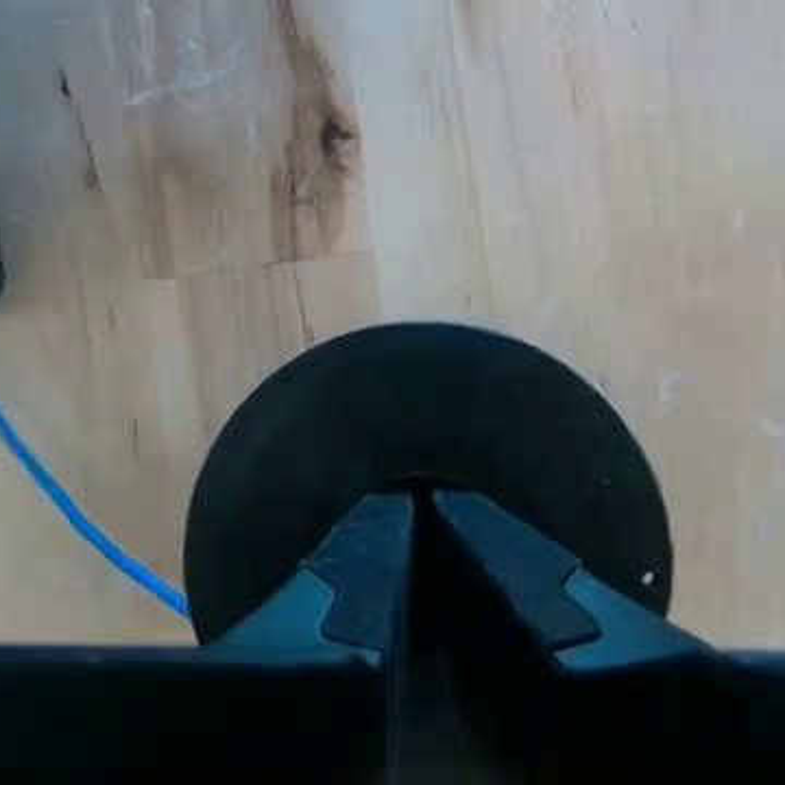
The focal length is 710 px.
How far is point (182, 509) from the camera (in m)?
0.11
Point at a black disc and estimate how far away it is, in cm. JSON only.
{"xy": [445, 402], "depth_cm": 10.5}
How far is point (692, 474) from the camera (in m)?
0.11
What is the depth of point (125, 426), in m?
0.11
